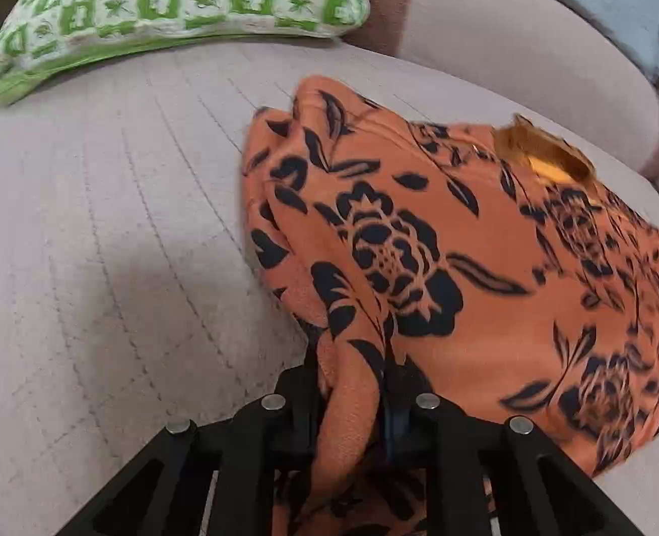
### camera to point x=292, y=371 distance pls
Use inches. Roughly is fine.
4 in.

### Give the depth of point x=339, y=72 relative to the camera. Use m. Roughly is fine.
0.27 m.

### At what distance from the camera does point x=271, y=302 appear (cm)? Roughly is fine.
14 cm.

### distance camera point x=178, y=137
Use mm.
191 mm.

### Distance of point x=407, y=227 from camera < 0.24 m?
Yes.

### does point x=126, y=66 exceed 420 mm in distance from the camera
No.

